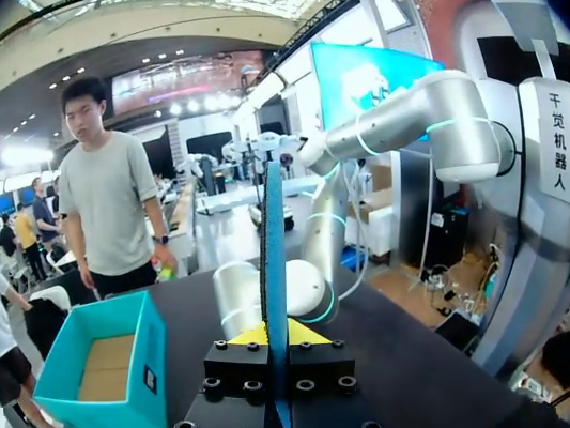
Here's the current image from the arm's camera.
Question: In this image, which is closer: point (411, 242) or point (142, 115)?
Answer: It looks like point (411, 242) is nearer.

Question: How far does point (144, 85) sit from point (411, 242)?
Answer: Somewhere around 687 cm.

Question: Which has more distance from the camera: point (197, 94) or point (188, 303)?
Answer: Looks like point (197, 94).

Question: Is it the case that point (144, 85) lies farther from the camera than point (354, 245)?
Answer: yes

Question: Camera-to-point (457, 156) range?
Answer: Point (457, 156) sits about 26 cm away.

